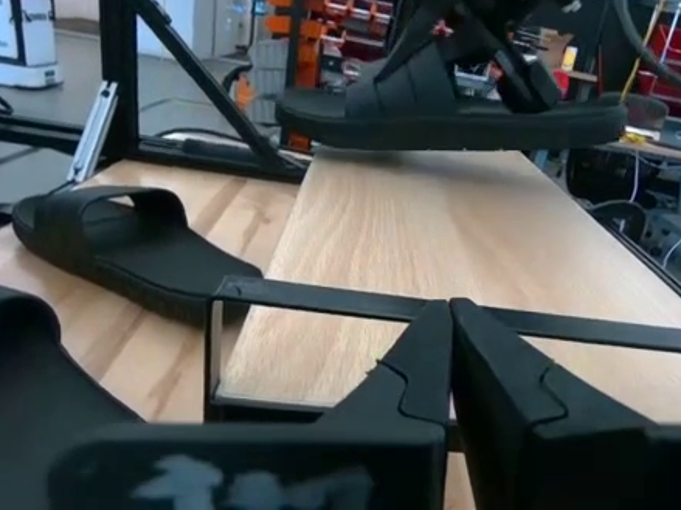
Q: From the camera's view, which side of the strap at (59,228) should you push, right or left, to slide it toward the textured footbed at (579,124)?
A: left
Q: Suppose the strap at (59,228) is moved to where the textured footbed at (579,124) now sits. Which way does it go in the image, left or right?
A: right
